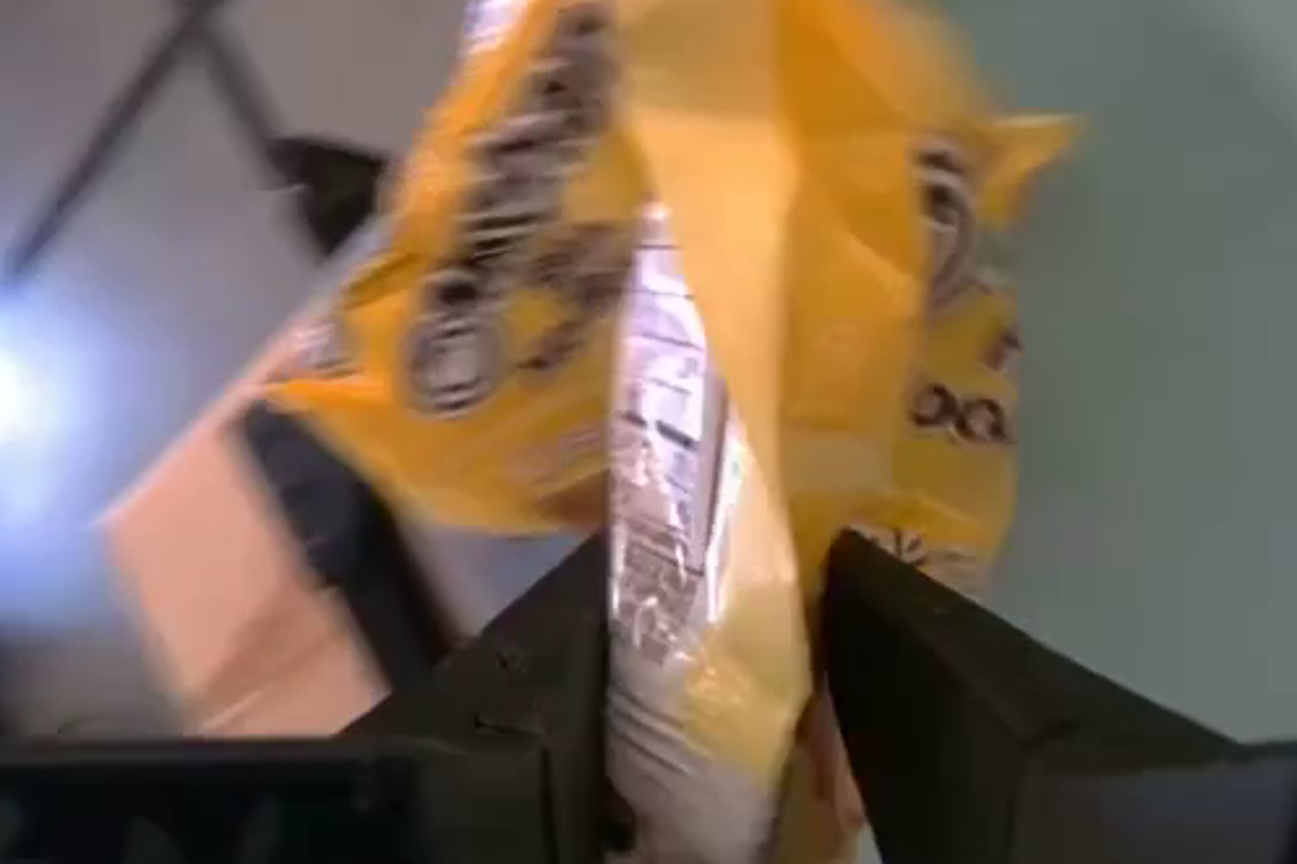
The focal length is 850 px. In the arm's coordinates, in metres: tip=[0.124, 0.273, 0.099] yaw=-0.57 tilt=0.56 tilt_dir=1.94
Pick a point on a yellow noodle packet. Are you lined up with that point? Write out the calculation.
Yellow noodle packet: pixel (695, 332)
Where the gripper would land: (886, 487)
Error right in the picture ≈ 0.006 m, ignoring height (the point only appears left of the landing spot because of the viewpoint)
Error up in the picture ≈ 0.028 m
Picture right, in the arm's axes = (cos(yaw), sin(yaw)) = (cos(-0.57), sin(-0.57)) = (0.842, -0.540)
Picture up, in the arm's axes = (-sin(yaw), cos(yaw)) = (0.540, 0.842)
Move = error right × picture right + error up × picture up = 0.006 × (0.842, -0.540) + 0.028 × (0.540, 0.842) = (0.020, 0.020) m
New position = tip + move = (0.124, 0.273) + (0.020, 0.020) = (0.144, 0.293) m
Length of the move = √(0.020² + 0.020²) = 0.028 m
Lined up (within 0.02 m)? 0.028 ≥ 0.02, so no
